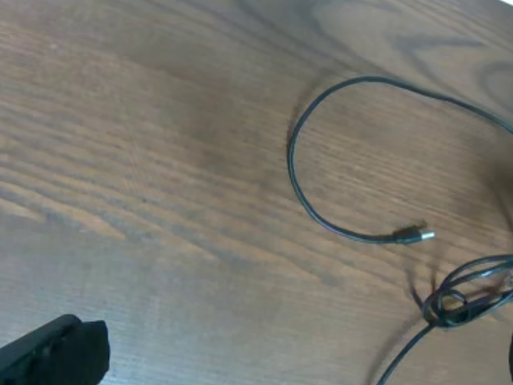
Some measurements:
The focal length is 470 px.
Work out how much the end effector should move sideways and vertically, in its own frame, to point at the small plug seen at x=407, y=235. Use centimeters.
You'd move 8.6 centimeters right and 16.6 centimeters down.

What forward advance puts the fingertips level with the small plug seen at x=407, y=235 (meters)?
Still 0.295 meters.

